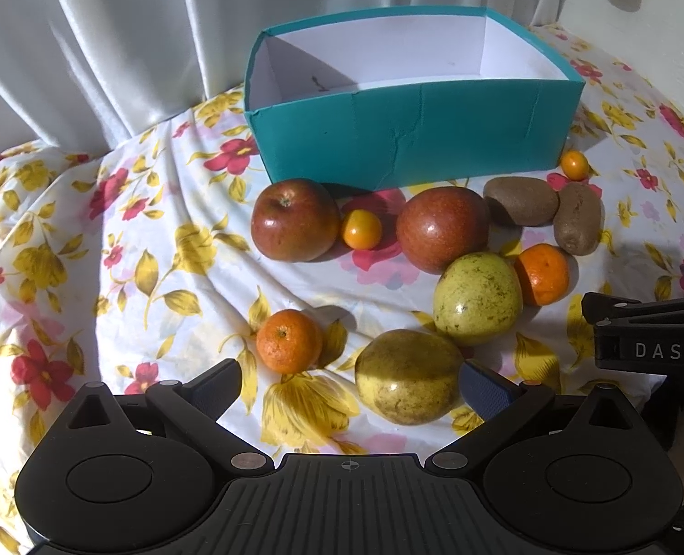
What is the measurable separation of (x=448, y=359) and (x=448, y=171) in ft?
0.585

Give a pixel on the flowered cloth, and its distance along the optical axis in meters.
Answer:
(120,271), 0.300 meters

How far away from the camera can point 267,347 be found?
211 mm

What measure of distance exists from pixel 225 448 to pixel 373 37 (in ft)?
1.397

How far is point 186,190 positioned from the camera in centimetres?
33.8

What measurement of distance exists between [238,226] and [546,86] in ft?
0.956

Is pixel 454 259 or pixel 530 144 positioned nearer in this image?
pixel 454 259

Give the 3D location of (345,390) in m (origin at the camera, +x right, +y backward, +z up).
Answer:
(0.002, -0.216, -0.074)

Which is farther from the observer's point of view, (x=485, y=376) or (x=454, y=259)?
(x=454, y=259)

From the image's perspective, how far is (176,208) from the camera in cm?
31.8

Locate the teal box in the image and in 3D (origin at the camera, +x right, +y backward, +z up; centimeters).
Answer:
(412, 130), at (5.2, -23.7, 11.1)

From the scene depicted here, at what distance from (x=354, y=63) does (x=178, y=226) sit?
0.284m

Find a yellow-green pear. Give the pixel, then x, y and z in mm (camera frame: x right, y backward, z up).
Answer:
(407, 376), at (33, -168, -51)

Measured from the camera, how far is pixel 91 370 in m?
0.251

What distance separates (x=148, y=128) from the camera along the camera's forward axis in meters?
0.429

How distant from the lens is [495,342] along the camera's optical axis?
211 mm

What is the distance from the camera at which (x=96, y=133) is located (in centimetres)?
40.2

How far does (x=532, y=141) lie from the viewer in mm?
252

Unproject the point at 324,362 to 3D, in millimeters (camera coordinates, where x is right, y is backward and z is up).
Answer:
(-12, -228, -58)

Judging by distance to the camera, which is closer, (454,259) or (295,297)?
(454,259)
